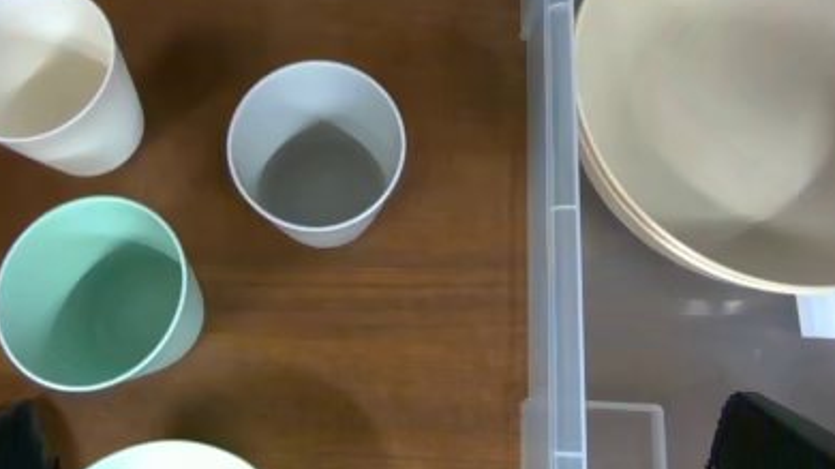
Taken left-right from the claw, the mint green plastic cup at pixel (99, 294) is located 14.6 cm left.
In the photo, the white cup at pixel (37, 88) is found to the left of the gripper.
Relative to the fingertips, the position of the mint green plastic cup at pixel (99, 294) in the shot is higher.
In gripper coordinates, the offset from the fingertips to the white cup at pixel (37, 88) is 18.2 cm left, 3.9 cm down and 27.2 cm forward.
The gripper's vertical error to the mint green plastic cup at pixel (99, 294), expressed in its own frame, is 13.0 cm down.
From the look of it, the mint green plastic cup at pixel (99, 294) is 34.9 cm from the camera.
